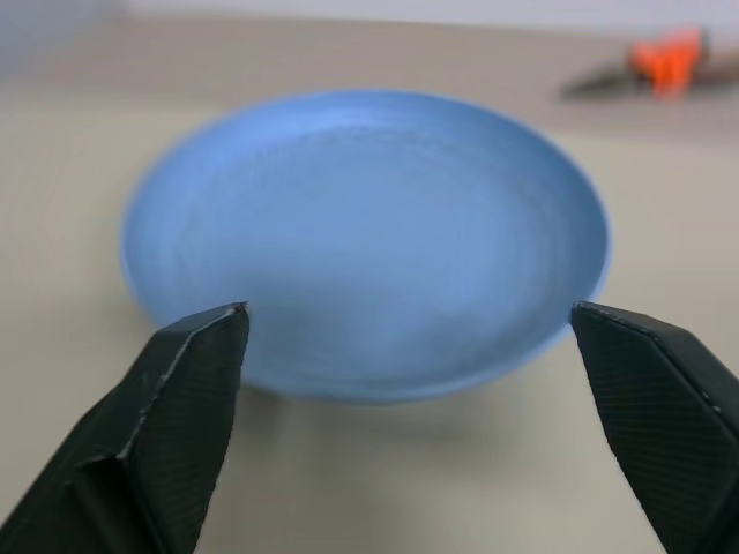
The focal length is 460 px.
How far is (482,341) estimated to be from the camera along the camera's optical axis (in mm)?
161

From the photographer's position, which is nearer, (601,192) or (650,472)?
(650,472)

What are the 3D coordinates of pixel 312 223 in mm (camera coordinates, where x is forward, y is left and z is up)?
(208, 26, 26)

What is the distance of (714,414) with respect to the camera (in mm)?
60

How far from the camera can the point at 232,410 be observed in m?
0.090

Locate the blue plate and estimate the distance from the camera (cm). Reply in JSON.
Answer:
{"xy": [366, 236], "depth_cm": 20.2}

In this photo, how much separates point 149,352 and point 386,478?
82 mm

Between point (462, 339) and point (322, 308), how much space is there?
53 mm

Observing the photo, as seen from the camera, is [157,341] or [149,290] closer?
[157,341]

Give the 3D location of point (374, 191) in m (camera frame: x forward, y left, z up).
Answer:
(0.222, -0.002, 0.043)

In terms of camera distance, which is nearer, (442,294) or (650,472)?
(650,472)

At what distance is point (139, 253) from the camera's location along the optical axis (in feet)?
0.578

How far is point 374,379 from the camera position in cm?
14.9

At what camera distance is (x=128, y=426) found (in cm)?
6.0

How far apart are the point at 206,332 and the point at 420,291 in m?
0.111

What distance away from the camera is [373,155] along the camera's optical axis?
0.789ft

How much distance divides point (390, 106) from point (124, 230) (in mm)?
153

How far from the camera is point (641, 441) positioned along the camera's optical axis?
0.248ft
